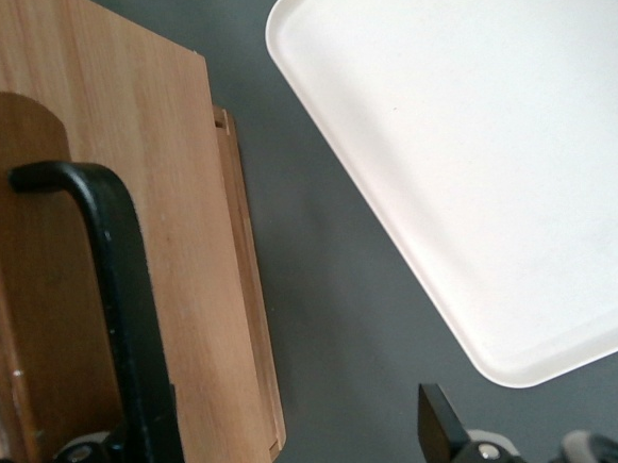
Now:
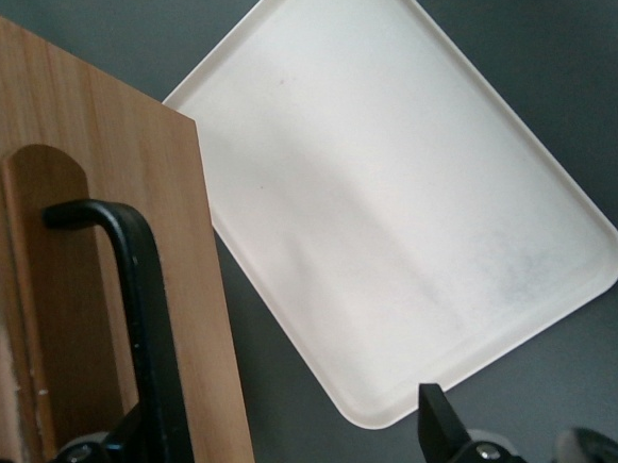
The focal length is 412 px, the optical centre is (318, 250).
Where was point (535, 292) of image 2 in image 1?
out of view
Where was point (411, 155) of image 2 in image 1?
[599, 71]
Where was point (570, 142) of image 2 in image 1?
out of view
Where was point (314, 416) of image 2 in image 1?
[438, 368]
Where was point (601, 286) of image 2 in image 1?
out of view
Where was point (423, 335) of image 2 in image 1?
[585, 290]
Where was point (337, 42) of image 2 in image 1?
out of view
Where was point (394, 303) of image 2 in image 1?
[551, 251]
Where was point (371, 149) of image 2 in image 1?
[545, 63]
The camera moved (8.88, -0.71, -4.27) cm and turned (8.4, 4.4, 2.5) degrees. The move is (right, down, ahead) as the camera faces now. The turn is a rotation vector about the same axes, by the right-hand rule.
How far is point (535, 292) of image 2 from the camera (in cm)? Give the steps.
Match in image 1: out of view, so can't triangulate
Depth ≈ 33.2 cm
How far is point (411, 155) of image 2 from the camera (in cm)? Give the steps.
Match in image 1: (599, 71)
Lens distortion: small
Corrected for the turn = (599, 71) rotated by (-8.4, -4.4, -2.5) degrees = (536, 135)
Disparity in x = 536 − 411 = 125 px
Pixels from centre = 536 − 318 = 218 px
Depth = (focal length × move right − pixels from centre × move ahead) / disparity = (412 × 8.88 − 218 × (-4.27)) / 125 = (3658.56 − (-930.86)) / 125 = 4589.42 / 125 = 36.7 cm
